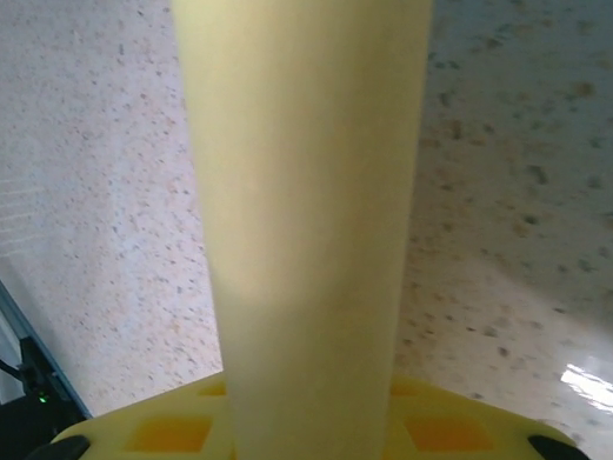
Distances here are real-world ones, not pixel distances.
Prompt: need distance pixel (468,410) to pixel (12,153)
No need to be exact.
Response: ~18 inches

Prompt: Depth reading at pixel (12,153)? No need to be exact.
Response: ~16 inches

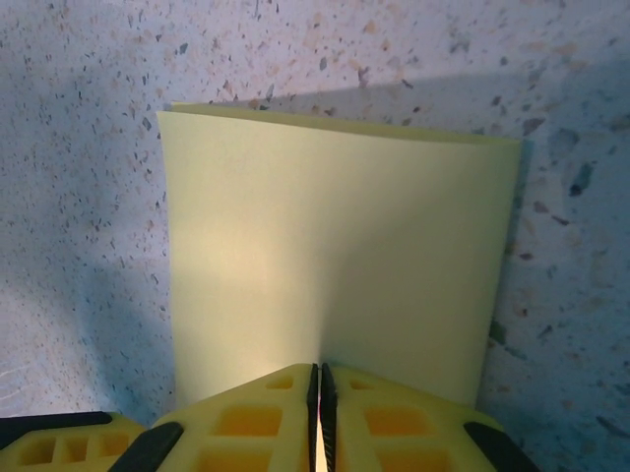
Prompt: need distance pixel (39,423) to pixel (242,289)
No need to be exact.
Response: ~4 inches

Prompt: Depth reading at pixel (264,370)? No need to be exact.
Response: ~4 inches

